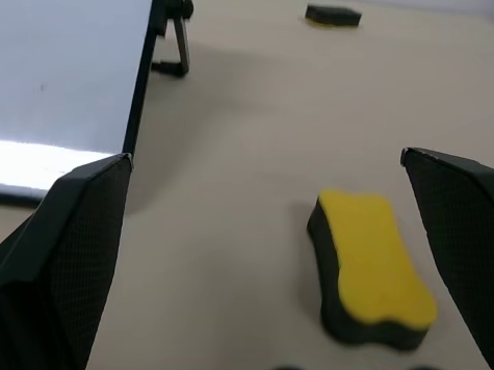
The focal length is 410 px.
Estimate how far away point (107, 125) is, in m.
0.192
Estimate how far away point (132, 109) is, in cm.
19.9
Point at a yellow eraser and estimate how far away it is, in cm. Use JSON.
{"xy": [374, 297], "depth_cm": 15.6}
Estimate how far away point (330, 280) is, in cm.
17.0
